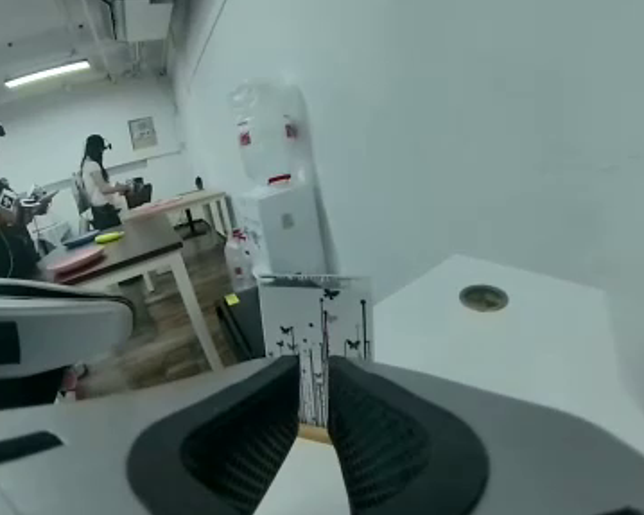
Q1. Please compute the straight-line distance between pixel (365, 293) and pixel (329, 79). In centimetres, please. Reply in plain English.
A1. My estimate is 94.5 cm.

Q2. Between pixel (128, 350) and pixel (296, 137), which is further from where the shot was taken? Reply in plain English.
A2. Pixel (128, 350) is more distant.

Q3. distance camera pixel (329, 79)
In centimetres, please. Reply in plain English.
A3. It's roughly 85.7 cm from the lens.

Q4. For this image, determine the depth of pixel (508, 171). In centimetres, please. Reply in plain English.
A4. Roughly 51.4 cm.

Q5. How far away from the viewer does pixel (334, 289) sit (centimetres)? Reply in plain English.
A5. 19.3 cm, roughly.

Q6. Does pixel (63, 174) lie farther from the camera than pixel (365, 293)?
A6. yes

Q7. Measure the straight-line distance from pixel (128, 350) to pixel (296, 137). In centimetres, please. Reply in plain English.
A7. 187.8 cm

